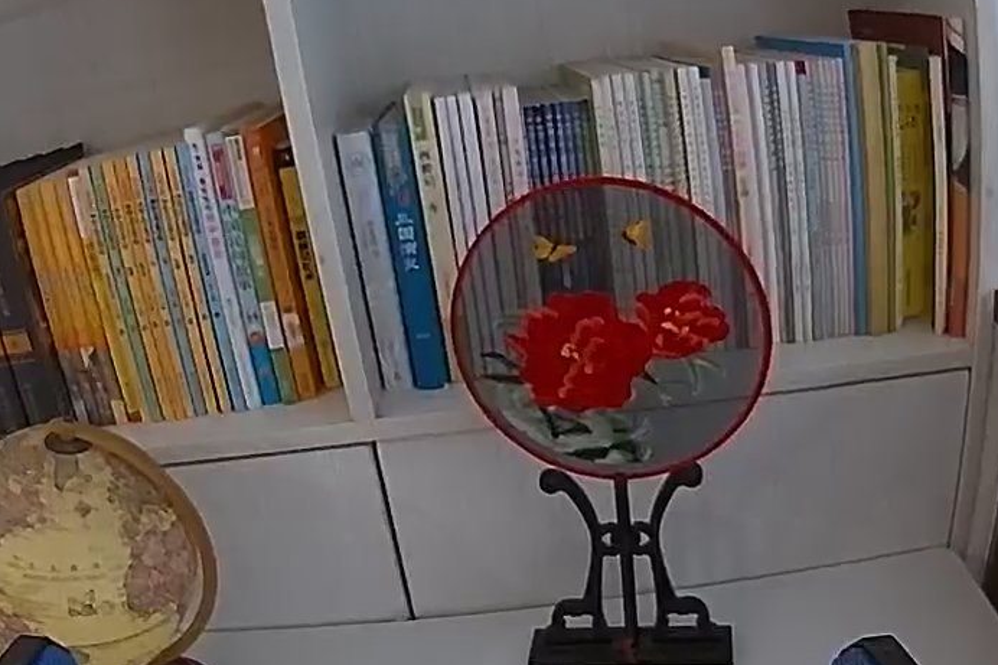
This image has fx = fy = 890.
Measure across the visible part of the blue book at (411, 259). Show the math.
Physical size ≈ 21.3 cm
Opposite edges: (386, 110), (433, 387)
Apparent size = √((433 - 386)² + (387 - 110)²) = 281 px
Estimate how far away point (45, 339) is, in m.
0.670
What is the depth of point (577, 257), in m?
0.522
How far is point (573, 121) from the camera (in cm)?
60.7
